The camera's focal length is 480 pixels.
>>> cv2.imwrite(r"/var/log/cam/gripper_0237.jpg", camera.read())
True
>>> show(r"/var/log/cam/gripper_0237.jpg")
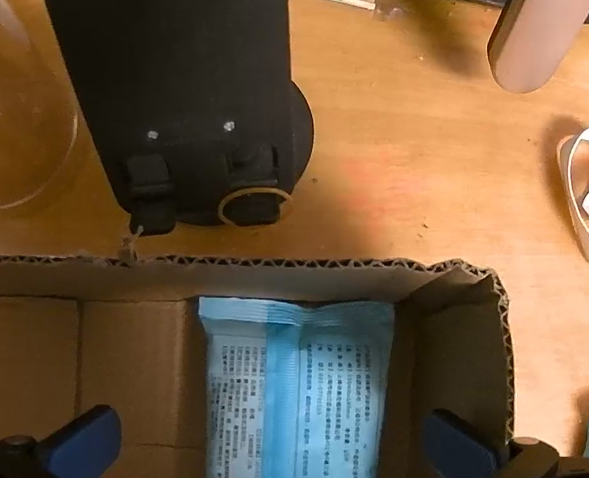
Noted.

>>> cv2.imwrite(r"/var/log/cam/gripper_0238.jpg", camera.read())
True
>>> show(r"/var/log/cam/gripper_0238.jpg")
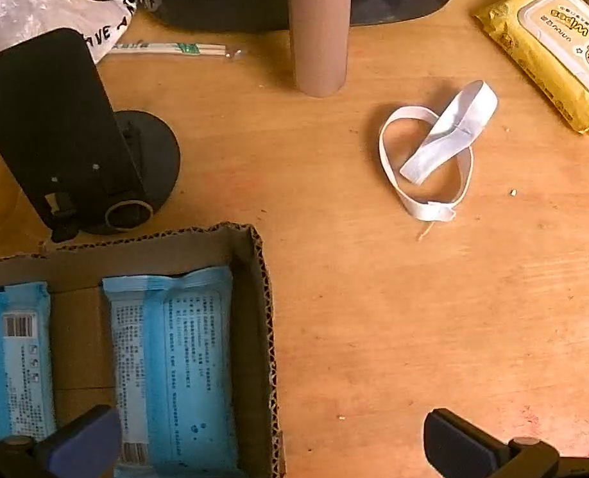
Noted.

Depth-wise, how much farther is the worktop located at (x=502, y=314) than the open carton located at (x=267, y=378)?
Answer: by 0.082 metres
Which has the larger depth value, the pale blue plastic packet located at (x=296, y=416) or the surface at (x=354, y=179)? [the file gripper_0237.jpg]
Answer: The surface at (x=354, y=179) is the more distant one.
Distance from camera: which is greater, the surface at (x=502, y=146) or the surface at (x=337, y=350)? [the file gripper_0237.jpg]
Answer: The surface at (x=502, y=146) is deeper.
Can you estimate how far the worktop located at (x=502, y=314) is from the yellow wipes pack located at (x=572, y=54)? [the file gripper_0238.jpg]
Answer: I'd say 0.200 metres.
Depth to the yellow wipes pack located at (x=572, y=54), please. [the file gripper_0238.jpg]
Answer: Approximately 0.290 metres.
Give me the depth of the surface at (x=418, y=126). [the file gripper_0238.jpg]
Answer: 0.314 metres or so.
